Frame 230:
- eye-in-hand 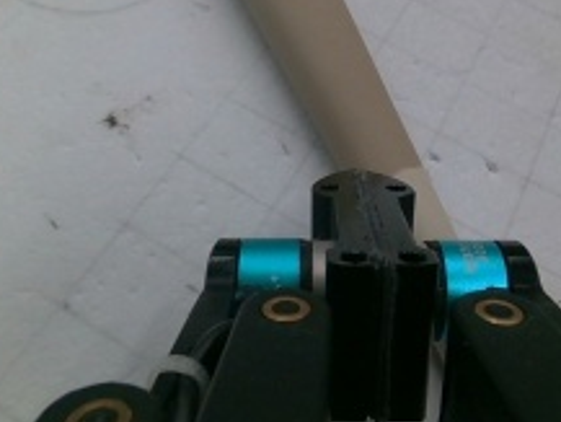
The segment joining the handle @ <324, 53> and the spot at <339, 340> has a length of 6 cm.
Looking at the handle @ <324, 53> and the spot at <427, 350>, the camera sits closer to the spot at <427, 350>.
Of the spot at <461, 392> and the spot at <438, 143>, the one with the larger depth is the spot at <438, 143>.
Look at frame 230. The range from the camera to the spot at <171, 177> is 12 cm.
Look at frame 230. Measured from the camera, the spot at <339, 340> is 8 cm away.
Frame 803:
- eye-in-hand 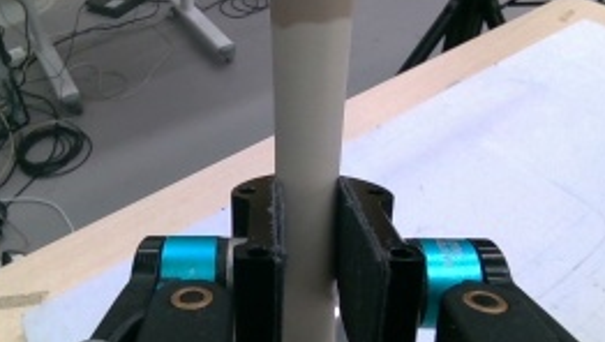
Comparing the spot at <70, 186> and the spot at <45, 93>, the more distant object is the spot at <45, 93>.
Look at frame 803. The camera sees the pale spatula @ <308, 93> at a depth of 10 cm.
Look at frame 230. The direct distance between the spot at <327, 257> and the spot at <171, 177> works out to 6 cm.
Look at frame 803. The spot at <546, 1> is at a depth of 219 cm.
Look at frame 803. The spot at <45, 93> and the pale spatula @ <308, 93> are 181 cm apart.
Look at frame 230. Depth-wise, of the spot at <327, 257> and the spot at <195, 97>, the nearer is the spot at <327, 257>.
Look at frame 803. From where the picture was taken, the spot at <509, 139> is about 54 cm away.
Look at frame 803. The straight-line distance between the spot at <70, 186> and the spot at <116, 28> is 90 cm.
